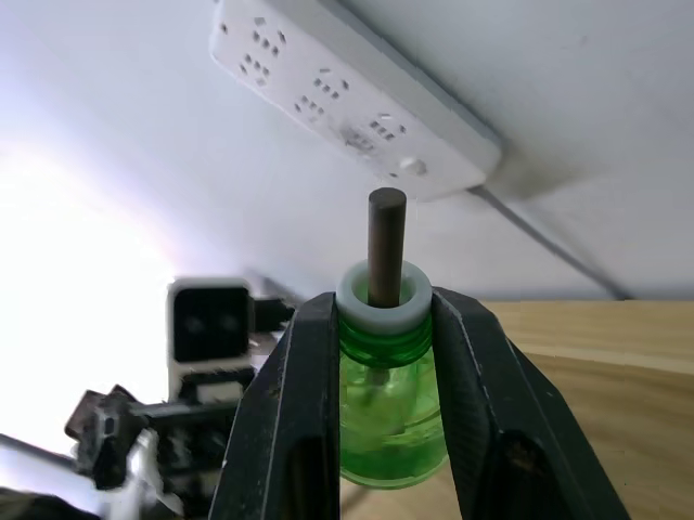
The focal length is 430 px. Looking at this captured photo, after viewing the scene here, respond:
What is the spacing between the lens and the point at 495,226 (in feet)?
1.177

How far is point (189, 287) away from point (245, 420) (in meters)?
0.172

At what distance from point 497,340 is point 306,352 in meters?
0.033

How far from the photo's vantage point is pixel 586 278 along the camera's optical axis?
1.191 ft

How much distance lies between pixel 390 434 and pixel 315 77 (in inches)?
8.31

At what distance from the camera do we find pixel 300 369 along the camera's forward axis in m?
0.069

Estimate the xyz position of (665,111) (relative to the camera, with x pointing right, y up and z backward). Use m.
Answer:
(0.149, 0.069, -0.198)

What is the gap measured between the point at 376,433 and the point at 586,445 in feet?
0.164

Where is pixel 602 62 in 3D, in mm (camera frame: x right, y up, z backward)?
(116, 89, -192)

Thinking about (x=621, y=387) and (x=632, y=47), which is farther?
(x=621, y=387)

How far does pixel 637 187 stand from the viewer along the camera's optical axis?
0.248m

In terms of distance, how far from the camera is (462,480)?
72 millimetres

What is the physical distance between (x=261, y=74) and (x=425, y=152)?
0.372 ft

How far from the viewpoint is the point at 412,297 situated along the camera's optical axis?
92mm

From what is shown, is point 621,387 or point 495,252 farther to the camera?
point 495,252

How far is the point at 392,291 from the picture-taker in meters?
0.091

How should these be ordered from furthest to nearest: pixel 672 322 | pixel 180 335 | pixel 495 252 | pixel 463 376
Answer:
pixel 495 252, pixel 672 322, pixel 180 335, pixel 463 376

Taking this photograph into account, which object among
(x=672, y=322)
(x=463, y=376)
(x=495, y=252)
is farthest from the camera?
(x=495, y=252)

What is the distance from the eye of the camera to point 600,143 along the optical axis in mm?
233

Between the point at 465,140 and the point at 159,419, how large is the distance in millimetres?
212

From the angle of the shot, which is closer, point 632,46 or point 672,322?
point 632,46

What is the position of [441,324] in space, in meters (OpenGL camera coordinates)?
(0.019, -0.014, -0.088)

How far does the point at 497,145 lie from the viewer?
246 mm
